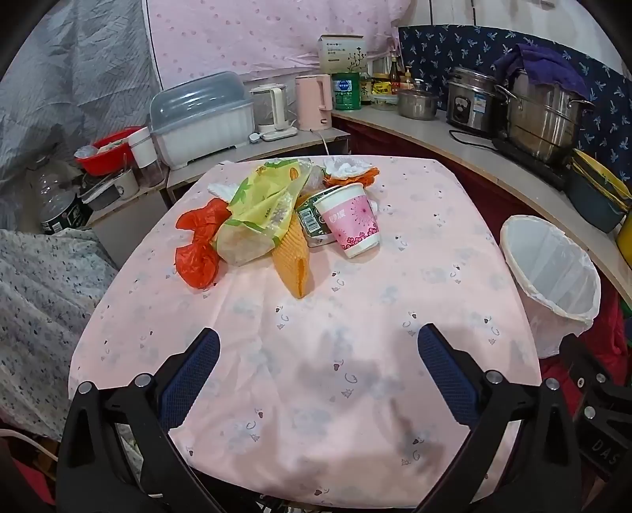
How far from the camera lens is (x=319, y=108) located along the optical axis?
0.847 meters

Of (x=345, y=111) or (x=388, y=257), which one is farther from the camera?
(x=345, y=111)

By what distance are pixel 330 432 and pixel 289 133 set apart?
0.935 m

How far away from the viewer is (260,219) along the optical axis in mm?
290

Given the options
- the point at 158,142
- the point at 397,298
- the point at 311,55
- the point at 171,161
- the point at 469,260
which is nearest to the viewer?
the point at 397,298

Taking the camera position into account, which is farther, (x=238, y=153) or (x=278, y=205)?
(x=238, y=153)

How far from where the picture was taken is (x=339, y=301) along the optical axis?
11.06 inches

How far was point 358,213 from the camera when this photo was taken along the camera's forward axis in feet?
1.013

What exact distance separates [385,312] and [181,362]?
227 mm

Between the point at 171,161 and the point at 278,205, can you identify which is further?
the point at 171,161

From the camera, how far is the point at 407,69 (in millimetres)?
920

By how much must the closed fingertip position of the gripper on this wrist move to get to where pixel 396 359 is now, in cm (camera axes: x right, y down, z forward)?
(8.1, 7.0, 8.9)

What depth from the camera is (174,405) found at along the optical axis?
0.063 metres

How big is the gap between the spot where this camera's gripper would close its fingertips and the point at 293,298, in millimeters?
162

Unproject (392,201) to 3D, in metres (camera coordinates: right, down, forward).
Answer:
(0.139, -0.102, 0.428)

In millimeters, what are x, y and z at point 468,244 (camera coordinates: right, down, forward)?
(236, -19, 326)

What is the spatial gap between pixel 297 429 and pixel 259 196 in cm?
28.0

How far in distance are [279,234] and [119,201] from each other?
0.752 m

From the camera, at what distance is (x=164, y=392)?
6.1cm

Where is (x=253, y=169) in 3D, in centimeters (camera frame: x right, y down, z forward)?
(-17.0, -23.3, 60.6)

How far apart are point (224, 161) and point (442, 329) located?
756mm

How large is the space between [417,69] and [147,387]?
157.4 cm

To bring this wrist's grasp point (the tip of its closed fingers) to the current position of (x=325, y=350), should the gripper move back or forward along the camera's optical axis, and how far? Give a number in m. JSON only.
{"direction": "forward", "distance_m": 0.106}

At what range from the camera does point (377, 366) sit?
0.712 feet

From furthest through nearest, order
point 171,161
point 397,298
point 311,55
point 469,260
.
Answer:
point 311,55, point 171,161, point 469,260, point 397,298

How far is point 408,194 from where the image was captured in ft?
1.451

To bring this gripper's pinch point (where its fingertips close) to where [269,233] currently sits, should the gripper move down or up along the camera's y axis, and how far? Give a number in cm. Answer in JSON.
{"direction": "up", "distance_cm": 6.2}
